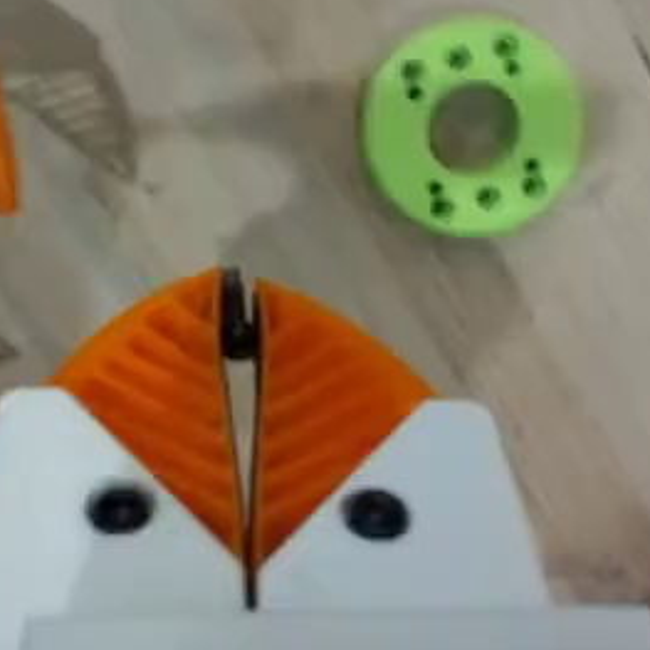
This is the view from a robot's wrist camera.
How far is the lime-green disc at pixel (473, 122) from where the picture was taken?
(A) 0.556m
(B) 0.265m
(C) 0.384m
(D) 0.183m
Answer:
C
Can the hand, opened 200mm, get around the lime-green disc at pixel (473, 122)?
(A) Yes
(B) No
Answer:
A
